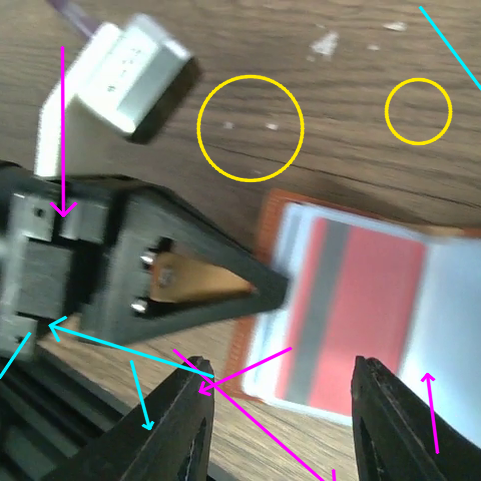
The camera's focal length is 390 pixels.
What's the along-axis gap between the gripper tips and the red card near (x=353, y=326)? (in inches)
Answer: 3.0 in
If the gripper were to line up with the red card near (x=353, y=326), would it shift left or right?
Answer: right
